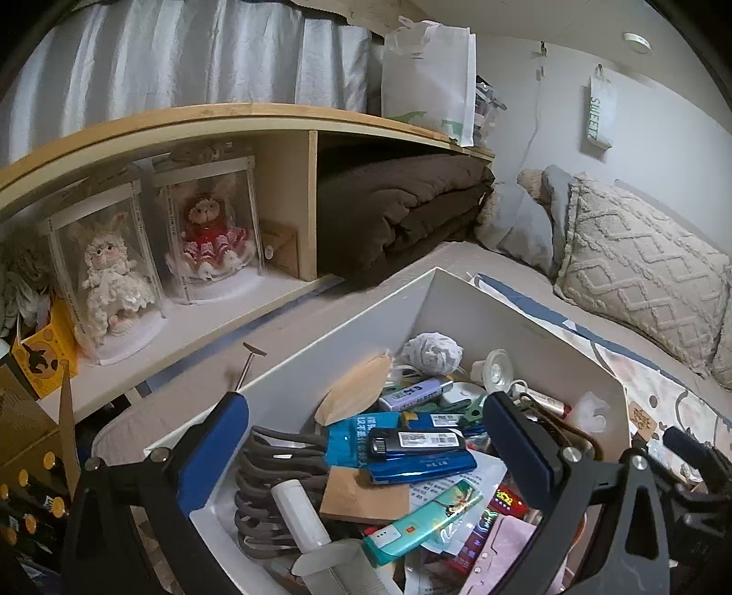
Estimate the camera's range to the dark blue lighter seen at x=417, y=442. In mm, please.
roughly 186 mm
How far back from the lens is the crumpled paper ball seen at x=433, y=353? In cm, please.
roughly 26.8 cm
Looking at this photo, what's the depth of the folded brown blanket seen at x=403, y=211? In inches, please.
roughly 17.5 in
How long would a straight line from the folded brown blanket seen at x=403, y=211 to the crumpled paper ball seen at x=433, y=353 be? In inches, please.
roughly 10.8 in
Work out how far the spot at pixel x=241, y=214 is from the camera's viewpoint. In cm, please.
roughly 40.4 cm
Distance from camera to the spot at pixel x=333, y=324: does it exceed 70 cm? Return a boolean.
false
